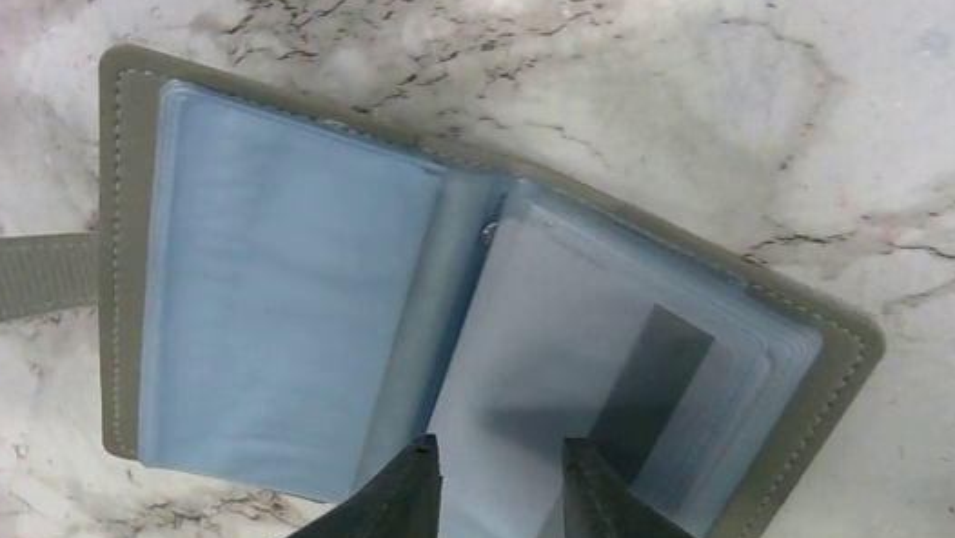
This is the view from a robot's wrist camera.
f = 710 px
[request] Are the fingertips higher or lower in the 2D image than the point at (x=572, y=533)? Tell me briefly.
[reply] The fingertips are higher in the 2D image.
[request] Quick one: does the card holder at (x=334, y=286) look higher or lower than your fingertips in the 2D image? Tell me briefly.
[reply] In the 2D image, the card holder at (x=334, y=286) appears higher than the fingertips.
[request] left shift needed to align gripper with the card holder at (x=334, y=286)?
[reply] Yep
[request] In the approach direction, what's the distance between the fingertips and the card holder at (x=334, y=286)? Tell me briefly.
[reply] The card holder at (x=334, y=286): 2.8 centimeters.
